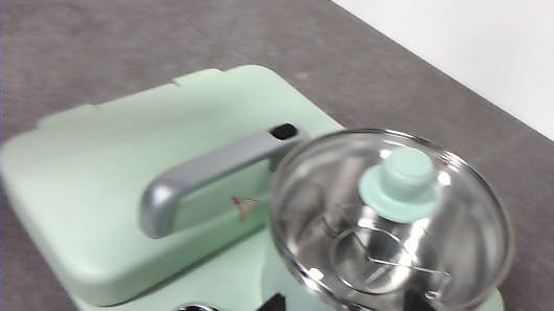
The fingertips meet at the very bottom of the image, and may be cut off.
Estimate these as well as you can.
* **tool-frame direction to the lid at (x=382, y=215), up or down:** Down.
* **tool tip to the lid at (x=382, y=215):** 15.9 centimeters.
